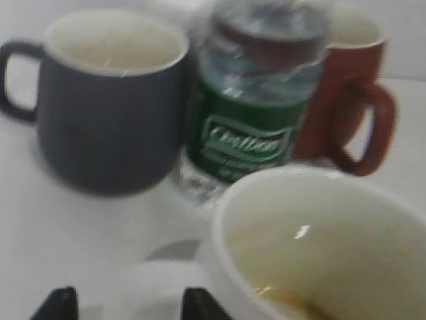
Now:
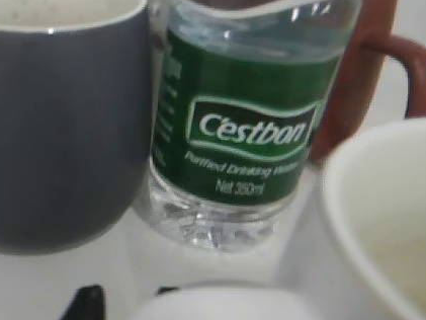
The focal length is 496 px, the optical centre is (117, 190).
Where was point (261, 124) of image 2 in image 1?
[249, 138]
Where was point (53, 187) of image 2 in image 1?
[116, 162]
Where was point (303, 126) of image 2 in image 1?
[277, 142]
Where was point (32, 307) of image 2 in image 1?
[96, 231]
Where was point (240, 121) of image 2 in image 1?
[236, 134]
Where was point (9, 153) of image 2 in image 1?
[92, 139]
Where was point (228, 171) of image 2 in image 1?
[227, 164]
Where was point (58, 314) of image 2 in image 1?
[110, 237]
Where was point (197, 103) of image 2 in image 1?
[211, 121]
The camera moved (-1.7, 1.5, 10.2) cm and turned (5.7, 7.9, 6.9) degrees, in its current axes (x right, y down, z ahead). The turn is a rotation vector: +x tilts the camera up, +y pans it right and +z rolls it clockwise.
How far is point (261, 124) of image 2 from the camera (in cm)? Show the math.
Same point in image 1: (249, 138)
Lens distortion: small
Without the rotation = (249, 138) rotated by (-5.7, -7.9, -6.9) degrees = (173, 177)
Disparity in x = 173 - 261 = -88 px
Pixels from centre = 173 - 117 = 56 px
Depth = (focal length * move right - pixels from centre * move ahead) / disparity = (496 * (-1.7) - 56 * 10.2) / (-88) = (-843.2 - 571.2) / (-88) = -1414.4 / (-88) = 16.1 cm
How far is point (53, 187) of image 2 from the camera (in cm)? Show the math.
Same point in image 1: (116, 162)
Lens distortion: small
Without the rotation = (116, 162) rotated by (-5.7, -7.9, -6.9) degrees = (47, 216)
Disparity in y = 216 - 187 = 29 px
Pixels from centre = 216 - 190 = 26 px
Depth = (focal length * move down - pixels from centre * move ahead) / disparity = (496 * 1.5 - 26 * 10.2) / 29 = (744 - 265.2) / 29 = 478.8 / 29 = 16.5 cm
